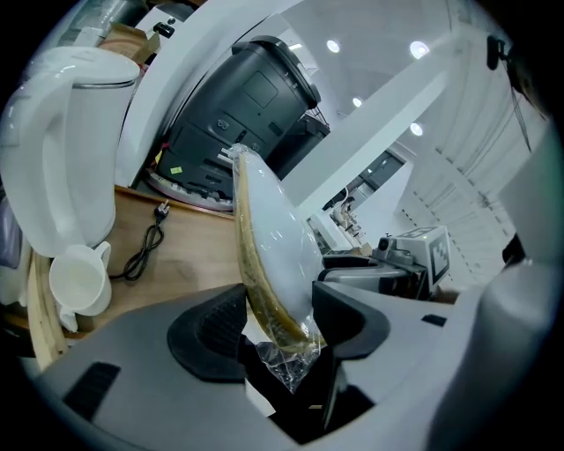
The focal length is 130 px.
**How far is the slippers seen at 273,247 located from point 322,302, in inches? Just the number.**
2.2

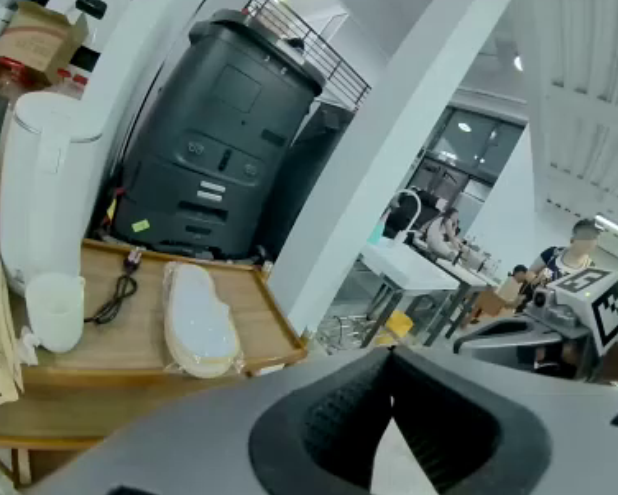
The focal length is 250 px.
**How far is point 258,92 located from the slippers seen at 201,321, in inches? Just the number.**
31.9

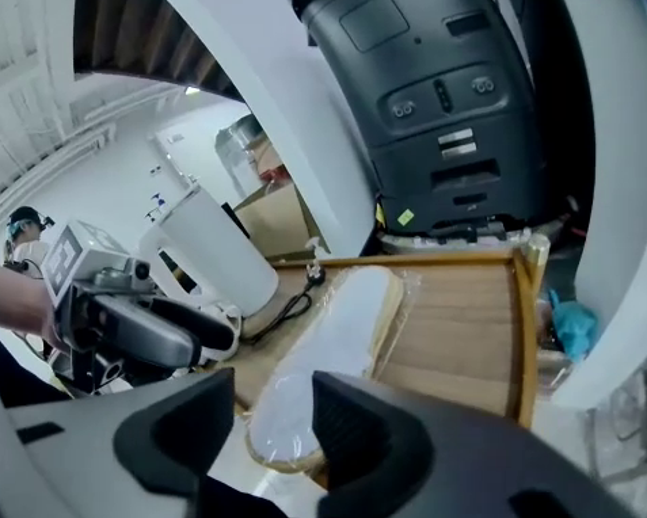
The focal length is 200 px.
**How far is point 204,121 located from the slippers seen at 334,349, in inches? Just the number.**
162.0

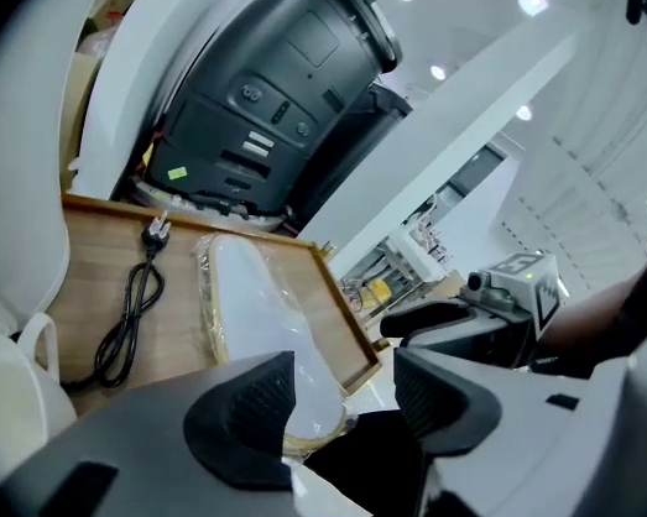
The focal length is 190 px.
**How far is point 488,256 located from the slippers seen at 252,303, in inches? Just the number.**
220.2

